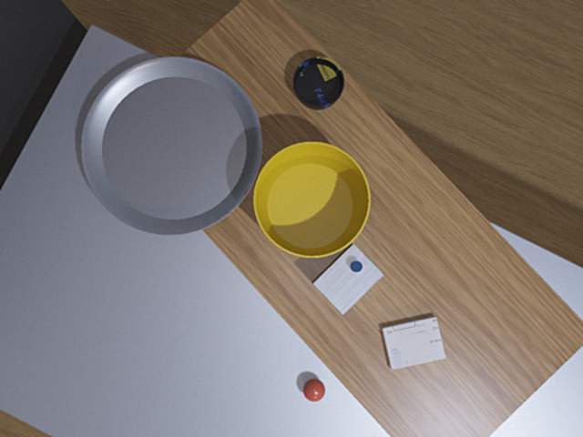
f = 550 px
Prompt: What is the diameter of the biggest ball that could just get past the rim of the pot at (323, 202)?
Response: 0.133 m

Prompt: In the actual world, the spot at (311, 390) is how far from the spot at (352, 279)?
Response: 0.147 m

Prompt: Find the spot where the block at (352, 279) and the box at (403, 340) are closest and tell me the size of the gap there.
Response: 0.052 m

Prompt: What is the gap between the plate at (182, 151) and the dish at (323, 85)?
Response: 0.056 m

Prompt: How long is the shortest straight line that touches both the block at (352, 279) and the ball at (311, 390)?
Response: 0.088 m

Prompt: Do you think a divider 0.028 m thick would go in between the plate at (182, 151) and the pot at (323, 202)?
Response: nope

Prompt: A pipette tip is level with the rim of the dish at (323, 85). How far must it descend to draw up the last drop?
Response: 0.018 m

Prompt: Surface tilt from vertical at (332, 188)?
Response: 90 degrees

